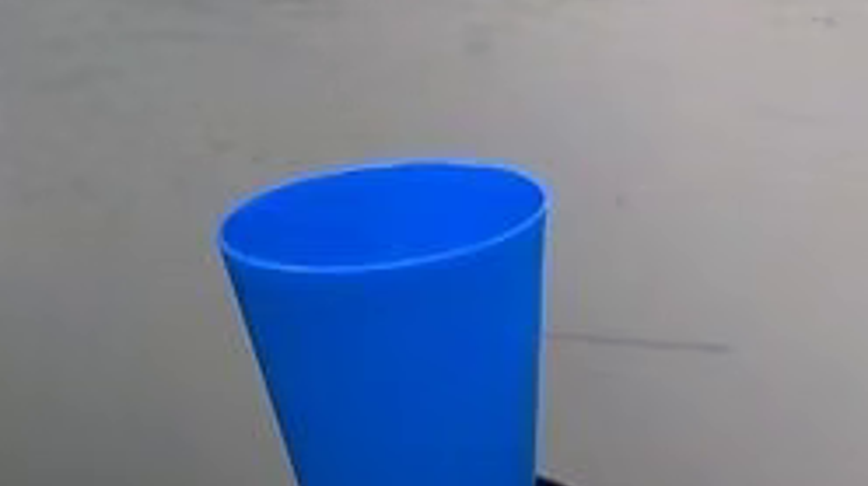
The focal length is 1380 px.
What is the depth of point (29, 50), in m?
0.78
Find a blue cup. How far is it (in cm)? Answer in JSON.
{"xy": [383, 277], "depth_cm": 23.6}
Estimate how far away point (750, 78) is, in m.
0.66
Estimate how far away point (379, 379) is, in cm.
24.7
